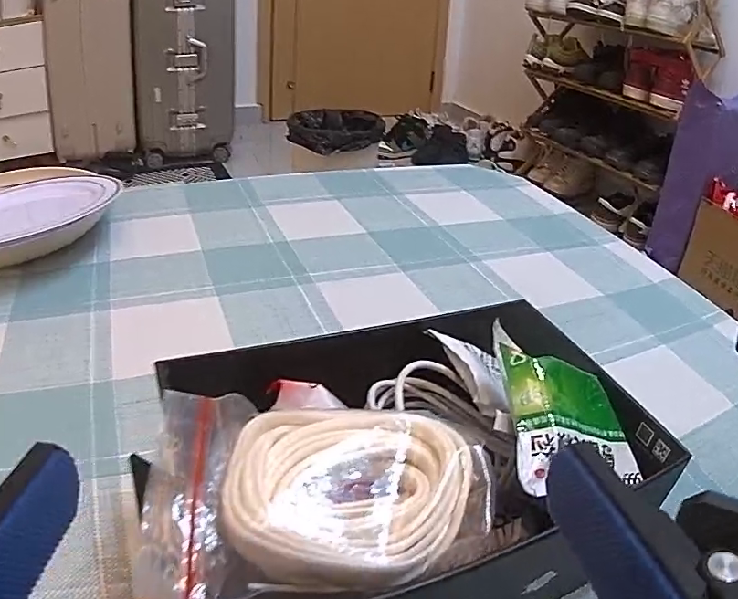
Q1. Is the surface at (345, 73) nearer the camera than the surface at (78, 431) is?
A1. no

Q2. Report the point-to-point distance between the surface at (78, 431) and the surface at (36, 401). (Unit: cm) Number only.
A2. 3.8

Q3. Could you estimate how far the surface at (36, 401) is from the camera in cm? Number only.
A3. 27.0

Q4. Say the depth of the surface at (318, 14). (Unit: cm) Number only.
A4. 224.0

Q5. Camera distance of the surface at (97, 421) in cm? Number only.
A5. 26.7

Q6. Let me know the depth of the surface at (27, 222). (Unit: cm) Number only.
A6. 42.8

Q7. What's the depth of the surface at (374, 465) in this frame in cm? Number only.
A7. 16.6

